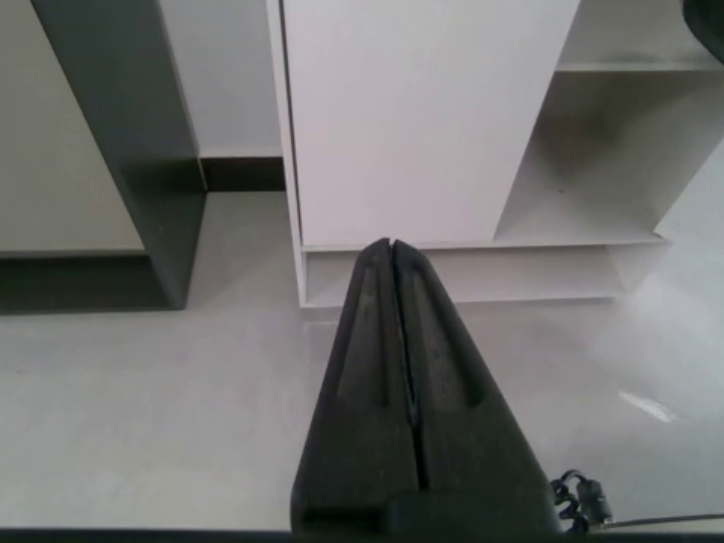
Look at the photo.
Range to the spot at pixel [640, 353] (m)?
0.636

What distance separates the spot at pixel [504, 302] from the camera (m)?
0.677

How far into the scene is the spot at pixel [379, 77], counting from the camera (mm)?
401

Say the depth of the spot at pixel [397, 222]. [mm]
534

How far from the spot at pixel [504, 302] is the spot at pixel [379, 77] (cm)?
38.5

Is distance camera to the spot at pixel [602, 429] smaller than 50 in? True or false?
True.

